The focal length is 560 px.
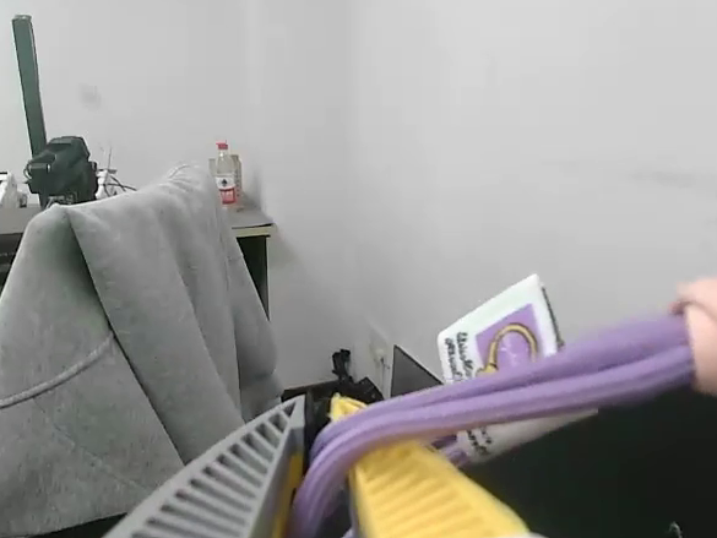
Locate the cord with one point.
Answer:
(495, 386)

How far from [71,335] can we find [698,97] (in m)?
0.747

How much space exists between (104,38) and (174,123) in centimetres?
27.4

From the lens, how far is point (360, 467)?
0.338 feet

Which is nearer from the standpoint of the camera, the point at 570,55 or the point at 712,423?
the point at 712,423

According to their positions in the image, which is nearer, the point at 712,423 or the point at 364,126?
the point at 712,423

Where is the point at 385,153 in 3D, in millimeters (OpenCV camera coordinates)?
(72, -309, 1487)

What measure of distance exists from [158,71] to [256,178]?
38.9 cm

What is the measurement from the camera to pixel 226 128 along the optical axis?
1.582 metres

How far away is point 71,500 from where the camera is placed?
0.431 m

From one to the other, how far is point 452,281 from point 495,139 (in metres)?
0.347

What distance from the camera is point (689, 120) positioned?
0.715 meters

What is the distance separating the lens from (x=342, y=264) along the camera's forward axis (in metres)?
1.690

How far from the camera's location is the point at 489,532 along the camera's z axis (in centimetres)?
8.1

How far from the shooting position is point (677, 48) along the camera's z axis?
2.349 feet

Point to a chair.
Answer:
[106, 336]

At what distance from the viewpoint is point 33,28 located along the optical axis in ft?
4.742

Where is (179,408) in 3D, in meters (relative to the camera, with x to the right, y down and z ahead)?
(-0.146, 0.114, 0.457)
